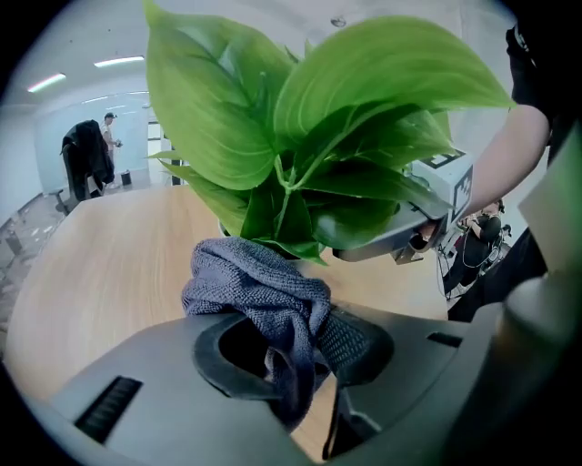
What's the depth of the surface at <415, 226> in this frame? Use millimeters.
97

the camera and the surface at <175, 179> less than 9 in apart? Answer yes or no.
no

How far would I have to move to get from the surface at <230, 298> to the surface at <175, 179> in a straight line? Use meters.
0.68

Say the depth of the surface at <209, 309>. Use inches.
3

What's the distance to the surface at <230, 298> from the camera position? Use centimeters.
7

